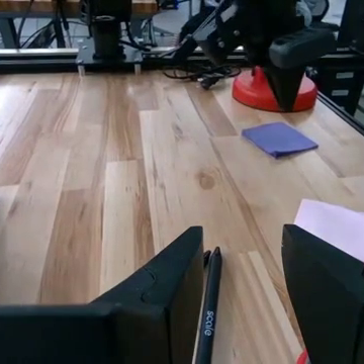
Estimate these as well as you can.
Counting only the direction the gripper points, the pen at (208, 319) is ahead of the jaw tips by 9.0 cm.
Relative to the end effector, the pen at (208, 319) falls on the left.
